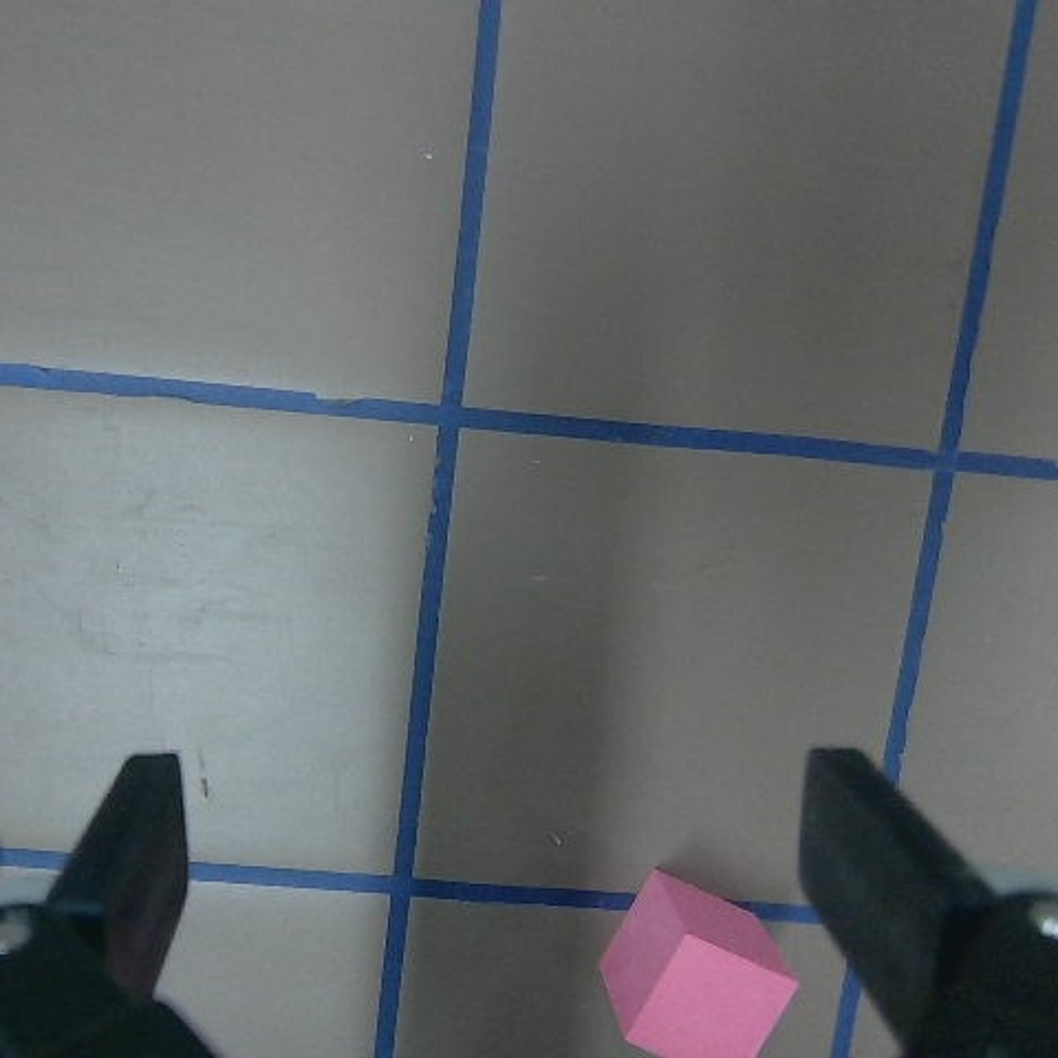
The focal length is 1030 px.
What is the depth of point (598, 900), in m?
0.520
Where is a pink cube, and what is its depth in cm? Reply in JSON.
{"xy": [699, 981], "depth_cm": 46.9}
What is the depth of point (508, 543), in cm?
49.0
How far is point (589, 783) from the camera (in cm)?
51.0
